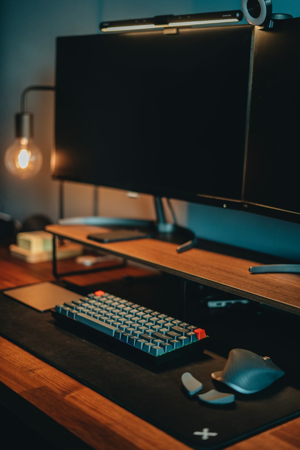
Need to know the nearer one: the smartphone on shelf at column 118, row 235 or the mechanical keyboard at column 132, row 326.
mechanical keyboard
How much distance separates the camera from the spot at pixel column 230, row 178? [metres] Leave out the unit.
1.65
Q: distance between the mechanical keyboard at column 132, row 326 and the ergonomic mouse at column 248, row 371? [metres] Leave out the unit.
0.26
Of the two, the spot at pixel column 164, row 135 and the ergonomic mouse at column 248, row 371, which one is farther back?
spot at pixel column 164, row 135
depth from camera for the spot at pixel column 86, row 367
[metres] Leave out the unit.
1.40
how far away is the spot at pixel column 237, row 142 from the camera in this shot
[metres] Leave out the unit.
1.63
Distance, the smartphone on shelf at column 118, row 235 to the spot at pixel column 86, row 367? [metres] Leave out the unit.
0.52
